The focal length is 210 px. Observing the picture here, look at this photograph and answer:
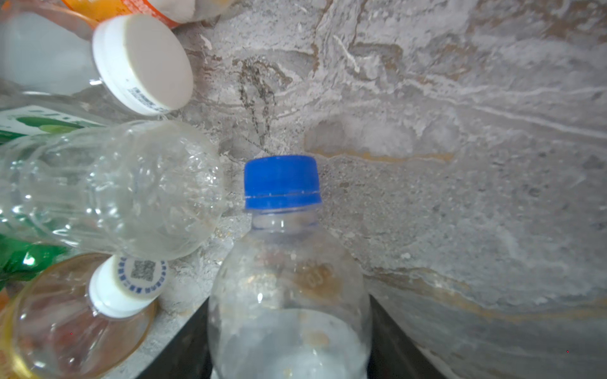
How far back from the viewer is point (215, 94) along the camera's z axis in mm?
132

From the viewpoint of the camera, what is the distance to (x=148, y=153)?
0.312 ft

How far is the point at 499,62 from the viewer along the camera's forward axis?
87 mm

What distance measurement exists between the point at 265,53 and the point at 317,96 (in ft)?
0.132

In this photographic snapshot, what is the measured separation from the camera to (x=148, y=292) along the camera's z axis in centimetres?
12.7

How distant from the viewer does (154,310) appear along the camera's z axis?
14.8 cm

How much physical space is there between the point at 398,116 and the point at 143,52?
0.386 ft

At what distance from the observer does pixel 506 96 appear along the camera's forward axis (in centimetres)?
8.7

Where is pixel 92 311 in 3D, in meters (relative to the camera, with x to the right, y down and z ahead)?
(-0.118, 0.072, 0.128)

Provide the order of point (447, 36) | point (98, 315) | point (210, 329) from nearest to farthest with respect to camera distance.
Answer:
1. point (210, 329)
2. point (447, 36)
3. point (98, 315)

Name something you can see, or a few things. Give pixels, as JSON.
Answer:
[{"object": "blue cap", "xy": [282, 182]}]

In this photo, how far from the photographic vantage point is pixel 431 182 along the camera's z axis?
9.5cm

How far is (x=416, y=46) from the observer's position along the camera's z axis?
0.318 feet

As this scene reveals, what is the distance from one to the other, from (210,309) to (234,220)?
5.8 cm

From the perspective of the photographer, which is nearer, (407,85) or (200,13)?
(407,85)

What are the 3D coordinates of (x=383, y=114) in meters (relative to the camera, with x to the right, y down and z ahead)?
(0.046, -0.032, 0.101)

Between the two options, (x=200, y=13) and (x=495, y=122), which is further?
(x=200, y=13)
